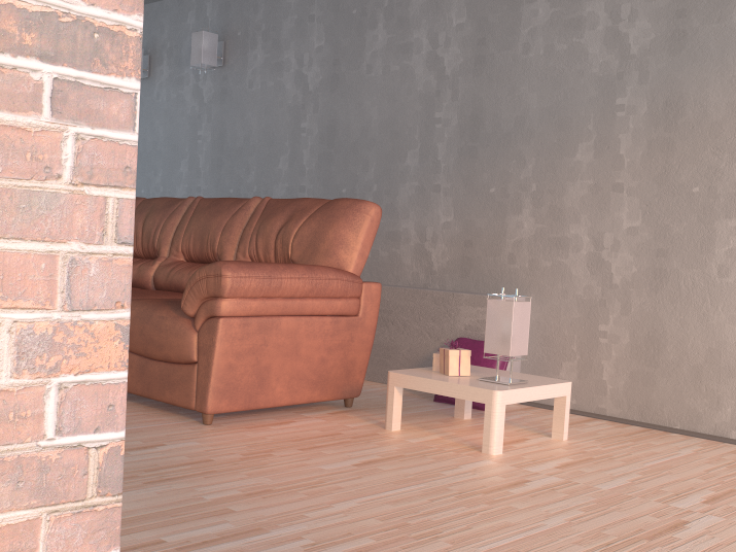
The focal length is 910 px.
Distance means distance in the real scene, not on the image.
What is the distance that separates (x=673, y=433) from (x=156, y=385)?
2256 mm

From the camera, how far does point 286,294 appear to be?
3692mm

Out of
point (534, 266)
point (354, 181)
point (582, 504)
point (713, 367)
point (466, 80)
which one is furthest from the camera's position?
point (354, 181)

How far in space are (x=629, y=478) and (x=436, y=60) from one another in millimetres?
2675

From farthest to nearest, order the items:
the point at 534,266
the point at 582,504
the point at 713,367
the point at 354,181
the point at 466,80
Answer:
the point at 354,181 → the point at 466,80 → the point at 534,266 → the point at 713,367 → the point at 582,504

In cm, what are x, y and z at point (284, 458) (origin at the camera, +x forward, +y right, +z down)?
(310, -29, 63)

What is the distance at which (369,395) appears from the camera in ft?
14.9

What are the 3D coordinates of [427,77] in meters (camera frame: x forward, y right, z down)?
(5.05, 0.32, -1.08)

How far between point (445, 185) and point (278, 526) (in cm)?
292

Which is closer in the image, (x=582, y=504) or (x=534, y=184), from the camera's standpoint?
(x=582, y=504)

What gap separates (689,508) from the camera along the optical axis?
2818 millimetres

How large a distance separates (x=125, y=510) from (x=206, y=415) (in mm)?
1171

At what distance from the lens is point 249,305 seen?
3.57 m

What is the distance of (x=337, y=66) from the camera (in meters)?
5.51

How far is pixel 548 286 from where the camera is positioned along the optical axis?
178 inches

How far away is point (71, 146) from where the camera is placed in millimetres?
829

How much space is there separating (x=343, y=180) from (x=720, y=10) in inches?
89.3

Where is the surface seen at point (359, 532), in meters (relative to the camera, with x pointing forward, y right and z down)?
(2.34, -0.02, 0.66)

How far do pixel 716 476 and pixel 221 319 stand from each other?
6.20 ft

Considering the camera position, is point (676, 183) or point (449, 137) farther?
point (449, 137)

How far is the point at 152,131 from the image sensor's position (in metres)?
6.78

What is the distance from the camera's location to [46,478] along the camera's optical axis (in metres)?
0.83

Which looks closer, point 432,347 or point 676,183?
point 676,183
